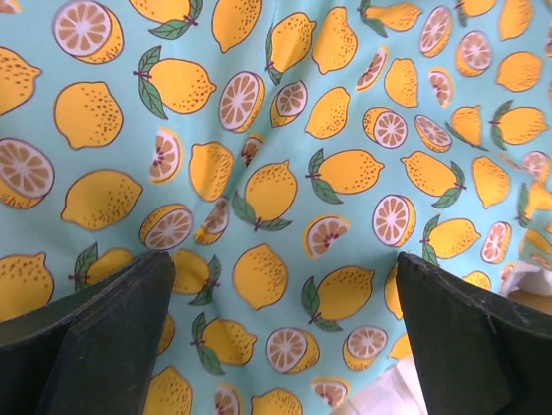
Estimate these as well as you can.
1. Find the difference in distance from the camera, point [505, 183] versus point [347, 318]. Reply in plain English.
Depth-wise, point [505, 183] exceeds point [347, 318] by 2.3 centimetres.
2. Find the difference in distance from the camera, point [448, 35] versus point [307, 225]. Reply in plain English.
Depth-wise, point [448, 35] exceeds point [307, 225] by 2.8 centimetres.
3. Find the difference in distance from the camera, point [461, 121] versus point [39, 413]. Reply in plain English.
Depth-wise, point [461, 121] exceeds point [39, 413] by 10.8 centimetres.
